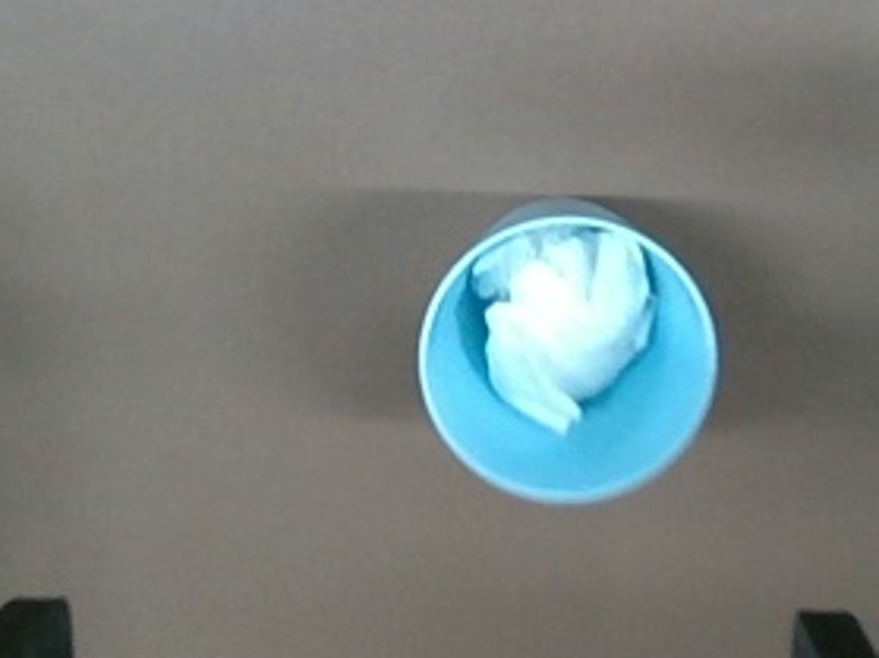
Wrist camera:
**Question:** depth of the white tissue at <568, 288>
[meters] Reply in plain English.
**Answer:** From where the picture was taken, the white tissue at <568, 288> is about 0.351 meters away.

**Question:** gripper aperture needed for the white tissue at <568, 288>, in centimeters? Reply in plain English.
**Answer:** Width-wise, the white tissue at <568, 288> comes in at 4.9 centimeters.

